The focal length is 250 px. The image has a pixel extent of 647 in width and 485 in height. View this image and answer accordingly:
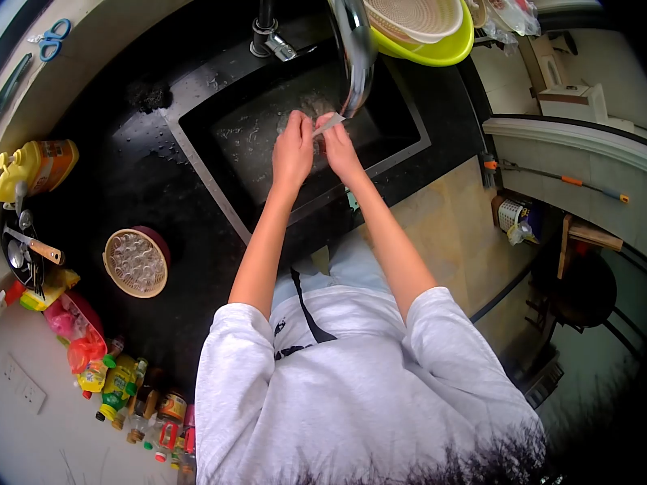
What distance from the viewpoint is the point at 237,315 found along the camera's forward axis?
1.039 ft

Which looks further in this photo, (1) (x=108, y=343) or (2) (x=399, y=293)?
(1) (x=108, y=343)

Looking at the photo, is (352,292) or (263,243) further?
(352,292)

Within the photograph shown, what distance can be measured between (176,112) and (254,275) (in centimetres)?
36.5

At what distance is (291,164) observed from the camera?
0.377 metres

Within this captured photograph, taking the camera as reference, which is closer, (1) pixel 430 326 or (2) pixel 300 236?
(1) pixel 430 326

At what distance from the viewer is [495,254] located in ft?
6.210

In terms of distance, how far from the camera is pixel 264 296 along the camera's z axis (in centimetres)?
36.3

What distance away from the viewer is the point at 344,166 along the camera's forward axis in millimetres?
398

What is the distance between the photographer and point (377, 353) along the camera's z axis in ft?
1.057

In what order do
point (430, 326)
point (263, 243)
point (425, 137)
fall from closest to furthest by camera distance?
1. point (430, 326)
2. point (263, 243)
3. point (425, 137)

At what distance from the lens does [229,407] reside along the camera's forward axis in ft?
0.719

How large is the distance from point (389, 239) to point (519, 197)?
5.727ft

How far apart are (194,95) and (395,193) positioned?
49.6cm

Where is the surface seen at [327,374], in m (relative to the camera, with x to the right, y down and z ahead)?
(0.009, 0.181, 0.307)

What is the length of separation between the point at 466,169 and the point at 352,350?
67.01 inches

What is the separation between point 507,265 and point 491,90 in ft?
5.391

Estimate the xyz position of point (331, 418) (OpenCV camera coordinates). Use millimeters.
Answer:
(13, 201, 235)

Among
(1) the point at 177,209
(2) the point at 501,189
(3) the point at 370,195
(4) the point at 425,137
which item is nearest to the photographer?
(3) the point at 370,195

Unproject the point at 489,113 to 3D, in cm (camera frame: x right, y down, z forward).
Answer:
(119.5, -89.3, 128.8)

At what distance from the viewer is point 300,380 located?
0.297 metres

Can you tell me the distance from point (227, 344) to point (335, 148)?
34.5 centimetres

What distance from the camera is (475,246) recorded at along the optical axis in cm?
178.2
